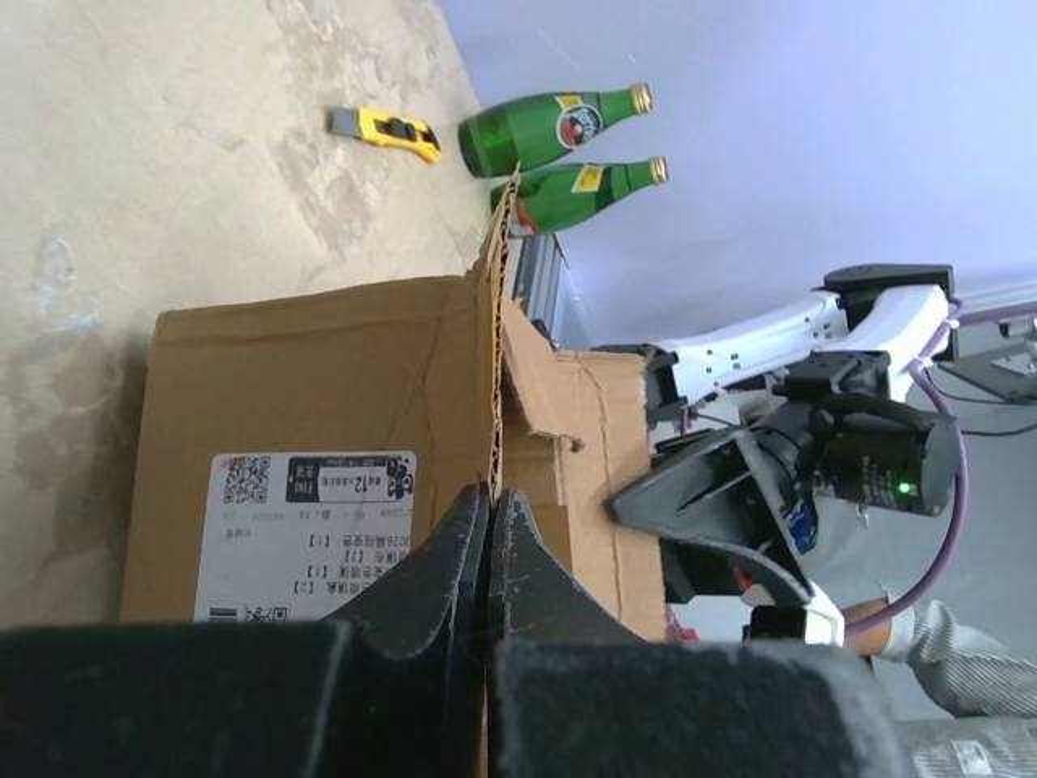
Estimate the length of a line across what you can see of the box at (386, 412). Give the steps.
Actual span ≈ 20.4 cm
Edge pixels: (145, 404), (644, 421)
Apparent span = √((644 − 145)² + (421 − 404)²) = 499 px
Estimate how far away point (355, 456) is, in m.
0.194
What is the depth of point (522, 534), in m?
0.108
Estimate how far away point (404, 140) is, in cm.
49.4
